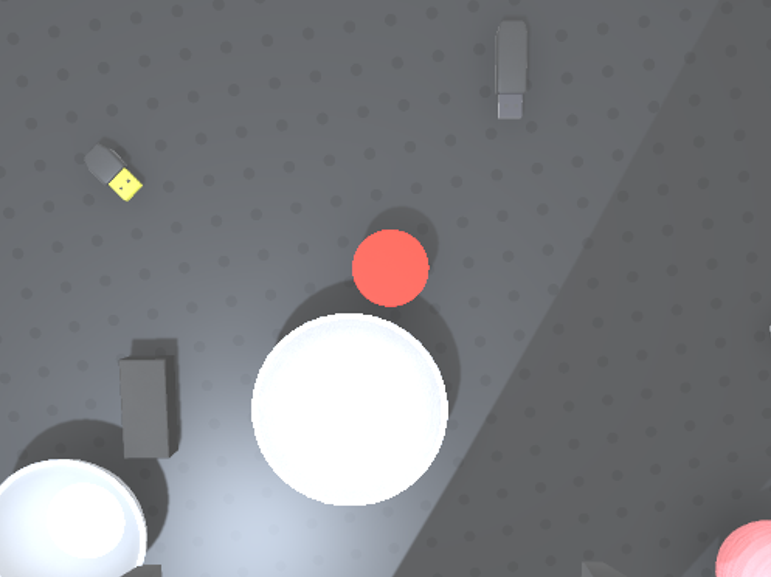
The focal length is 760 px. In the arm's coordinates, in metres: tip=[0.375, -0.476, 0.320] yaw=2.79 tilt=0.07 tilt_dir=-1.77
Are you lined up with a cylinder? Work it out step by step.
Cylinder: at (390, 267)
Going straight down, the gripper lands at: (377, 360)
Offset right in the image ~ 0.006 m
Offset up in the image ~ 0.051 m
Image right, in the arm's axes = (cos(yaw), sin(yaw)) = (cos(2.79), sin(2.79)) = (-0.939, 0.344)
Image up, in the arm's axes = (-sin(yaw), cos(yaw)) = (-0.344, -0.939)
Move = offset right * image right + offset up * image up = 0.006 * (-0.939, 0.344) + 0.051 * (-0.344, -0.939) = (-0.023, -0.046) m
Target = tip + move = (0.375, -0.476) + (-0.023, -0.046) = (0.352, -0.522) m
Distance to move = sqrt((-0.023)**2 + (-0.046)**2) = 0.051 m
Lined up (within 0.02 m)? 0.051 >= 0.02, so no
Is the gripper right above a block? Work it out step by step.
Block: at (148, 407)
Going straight down, the gripper lands at: (377, 360)
Offset right in the image ~ -0.121 m
Offset up in the image ~ -0.023 m
Image right, in the arm's axes = (cos(yaw), sin(yaw)) = (cos(2.79), sin(2.79)) = (-0.939, 0.344)
Image up, in the arm's axes = (-sin(yaw), cos(yaw)) = (-0.344, -0.939)
Move = offset right * image right + offset up * image up = -0.121 * (-0.939, 0.344) + (-0.023) * (-0.344, -0.939) = (0.122, -0.020) m
Target = tip + move = (0.375, -0.476) + (0.122, -0.020) = (0.497, -0.496) m
Distance to move = sqrt(0.122**2 + (-0.020)**2) = 0.124 m
Lined up (within 0.02 m)? 0.124 >= 0.02, so no
